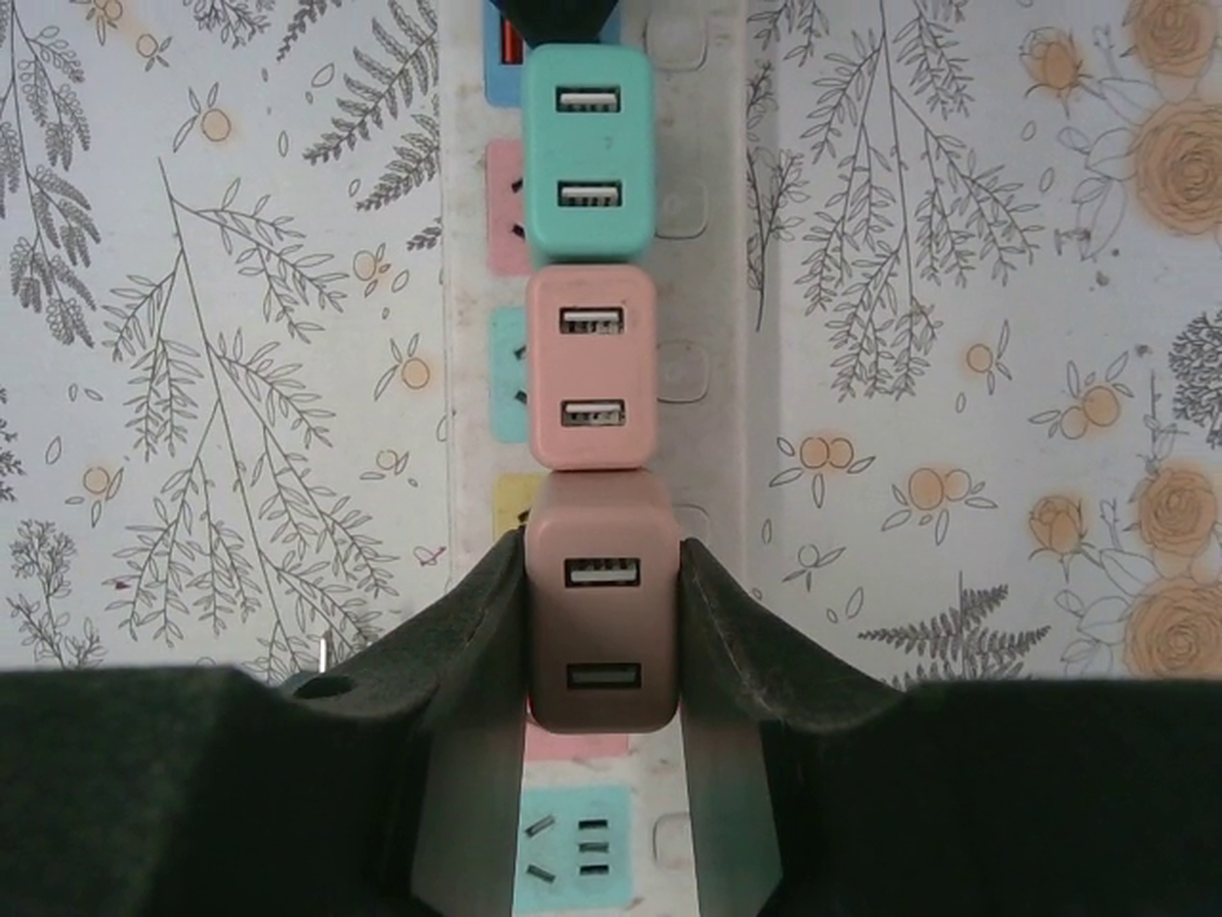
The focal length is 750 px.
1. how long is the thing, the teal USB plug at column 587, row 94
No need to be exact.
4 centimetres
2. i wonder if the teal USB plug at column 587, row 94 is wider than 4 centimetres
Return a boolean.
False
